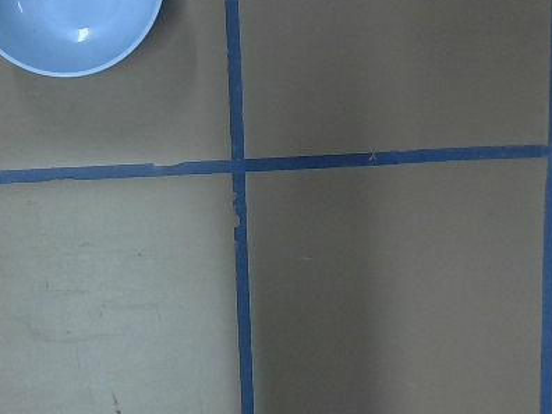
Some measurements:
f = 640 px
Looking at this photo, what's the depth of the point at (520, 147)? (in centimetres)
51 centimeters

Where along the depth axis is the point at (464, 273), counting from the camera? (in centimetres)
52 centimeters

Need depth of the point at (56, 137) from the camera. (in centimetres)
47 centimeters

